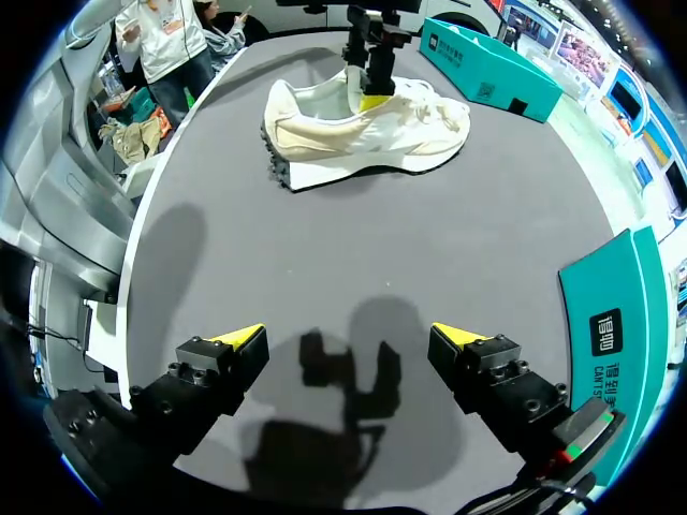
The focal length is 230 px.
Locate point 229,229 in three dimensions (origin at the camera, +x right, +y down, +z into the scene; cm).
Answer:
(-14.1, -2.1, 24.4)

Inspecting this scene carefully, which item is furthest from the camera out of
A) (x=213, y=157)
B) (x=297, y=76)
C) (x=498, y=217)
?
(x=297, y=76)

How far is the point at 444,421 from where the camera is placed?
0.526ft

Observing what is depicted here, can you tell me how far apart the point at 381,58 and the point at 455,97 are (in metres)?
0.365

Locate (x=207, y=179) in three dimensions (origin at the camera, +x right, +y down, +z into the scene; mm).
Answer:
(-205, -98, 278)

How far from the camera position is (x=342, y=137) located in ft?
0.730

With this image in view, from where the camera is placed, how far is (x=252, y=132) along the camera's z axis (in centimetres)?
31.7

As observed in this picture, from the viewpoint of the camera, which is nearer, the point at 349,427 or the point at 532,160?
the point at 349,427

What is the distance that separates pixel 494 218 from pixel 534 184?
0.499 feet

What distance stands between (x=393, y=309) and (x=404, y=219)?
10.1 cm

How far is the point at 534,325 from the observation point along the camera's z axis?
195 mm

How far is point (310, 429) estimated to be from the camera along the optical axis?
16.0 centimetres

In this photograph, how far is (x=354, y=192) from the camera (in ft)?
0.864

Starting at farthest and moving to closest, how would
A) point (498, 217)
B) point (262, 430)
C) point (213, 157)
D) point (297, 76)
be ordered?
point (297, 76) → point (213, 157) → point (498, 217) → point (262, 430)

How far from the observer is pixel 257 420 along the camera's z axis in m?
0.161

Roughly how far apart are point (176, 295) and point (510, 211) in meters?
0.447

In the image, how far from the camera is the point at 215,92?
406 mm

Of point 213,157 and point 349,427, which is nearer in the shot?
point 349,427

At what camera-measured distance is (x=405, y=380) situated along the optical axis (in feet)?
0.594

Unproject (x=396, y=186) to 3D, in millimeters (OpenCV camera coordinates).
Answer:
(59, -75, 269)

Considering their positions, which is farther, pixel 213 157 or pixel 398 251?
pixel 213 157

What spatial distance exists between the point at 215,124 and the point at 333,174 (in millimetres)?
290

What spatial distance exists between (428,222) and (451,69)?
0.472m
